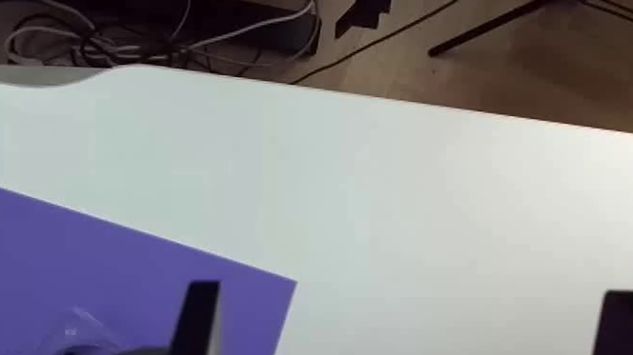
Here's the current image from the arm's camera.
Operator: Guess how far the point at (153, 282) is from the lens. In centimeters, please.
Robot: 57.6
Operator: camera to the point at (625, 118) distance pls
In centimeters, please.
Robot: 145.6
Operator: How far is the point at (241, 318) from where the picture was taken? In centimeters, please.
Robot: 58.9
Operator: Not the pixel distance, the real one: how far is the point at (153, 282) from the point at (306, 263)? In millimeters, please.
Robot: 130
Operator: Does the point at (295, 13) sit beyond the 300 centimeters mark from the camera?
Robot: no
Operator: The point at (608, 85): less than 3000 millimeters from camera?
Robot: yes
